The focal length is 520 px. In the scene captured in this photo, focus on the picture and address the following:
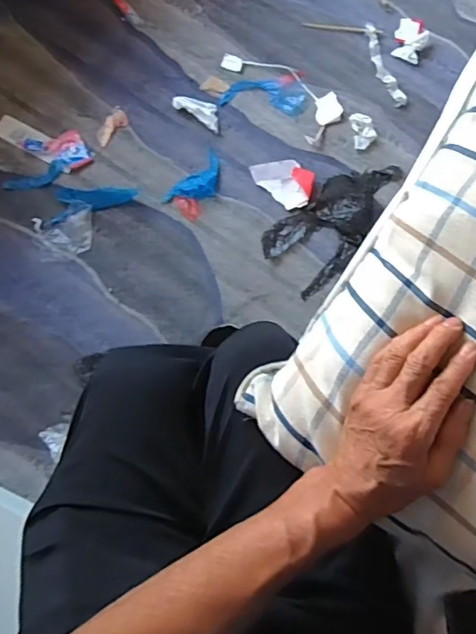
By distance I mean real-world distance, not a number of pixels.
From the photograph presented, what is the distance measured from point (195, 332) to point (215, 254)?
157 millimetres

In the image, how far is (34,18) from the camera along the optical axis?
1190 millimetres

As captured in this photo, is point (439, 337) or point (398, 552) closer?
point (439, 337)

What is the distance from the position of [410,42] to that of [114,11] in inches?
25.97

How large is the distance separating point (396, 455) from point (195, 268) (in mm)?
746

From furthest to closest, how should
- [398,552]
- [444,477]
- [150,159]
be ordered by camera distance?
[150,159] > [398,552] > [444,477]

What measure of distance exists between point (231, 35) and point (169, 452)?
2.988 ft

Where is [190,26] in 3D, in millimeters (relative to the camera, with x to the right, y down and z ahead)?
(-99, -647, 1109)

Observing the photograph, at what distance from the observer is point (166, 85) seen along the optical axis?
1099 mm

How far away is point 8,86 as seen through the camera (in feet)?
3.738

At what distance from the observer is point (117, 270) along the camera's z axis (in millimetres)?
1079

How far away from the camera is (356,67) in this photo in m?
1.045

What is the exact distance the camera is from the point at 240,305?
3.379 ft

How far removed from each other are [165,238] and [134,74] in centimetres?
37.2

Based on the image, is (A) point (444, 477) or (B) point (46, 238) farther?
(B) point (46, 238)

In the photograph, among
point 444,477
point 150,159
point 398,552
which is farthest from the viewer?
point 150,159

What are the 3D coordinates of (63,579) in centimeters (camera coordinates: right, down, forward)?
(-12.5, 19.7, 47.9)

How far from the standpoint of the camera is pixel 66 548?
48.9 centimetres

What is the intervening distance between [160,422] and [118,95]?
80.0 cm

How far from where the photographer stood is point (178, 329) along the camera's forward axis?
104.9 cm

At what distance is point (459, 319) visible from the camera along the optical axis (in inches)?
15.19

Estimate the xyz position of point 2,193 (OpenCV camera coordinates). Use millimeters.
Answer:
(-440, -255, 1110)

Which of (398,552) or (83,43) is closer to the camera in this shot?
(398,552)
